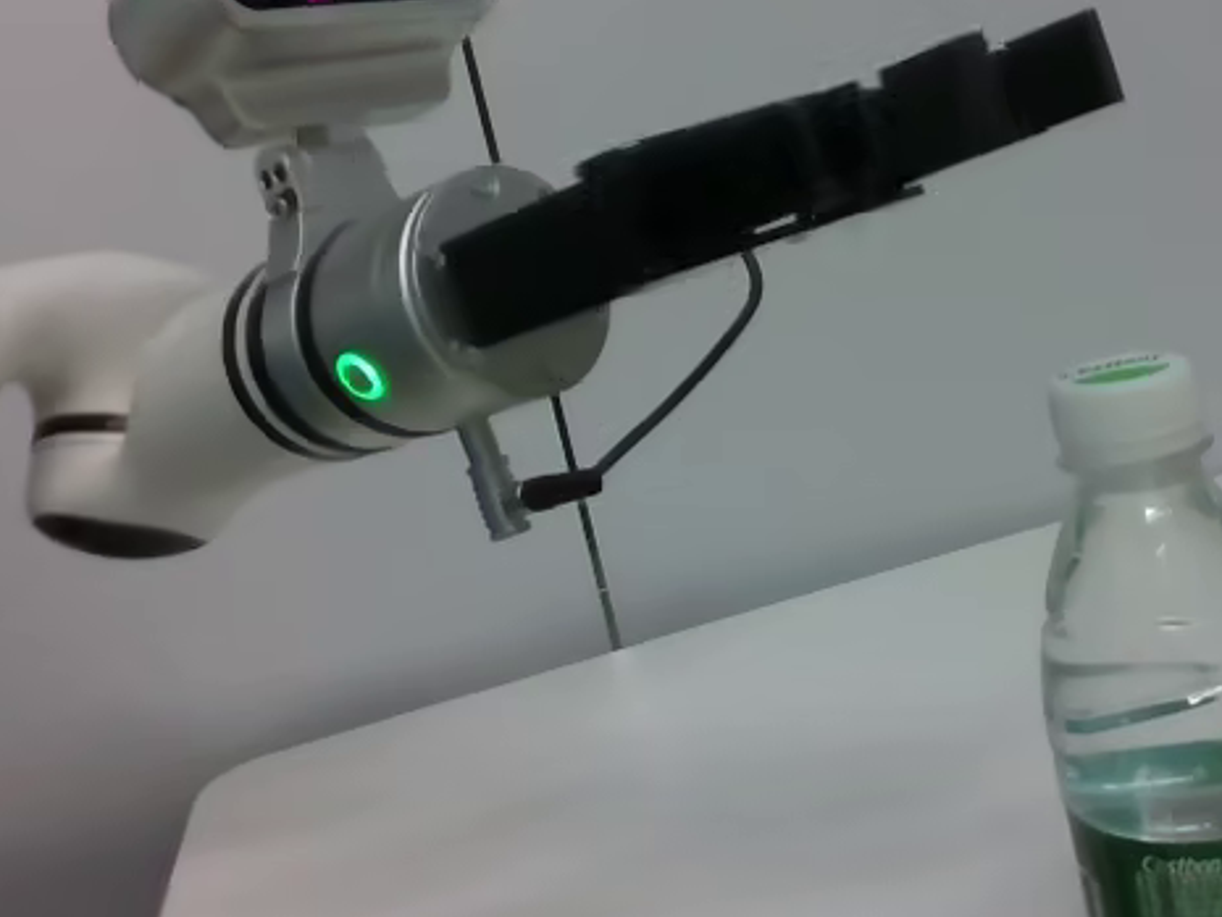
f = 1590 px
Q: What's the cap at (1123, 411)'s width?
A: 30 mm
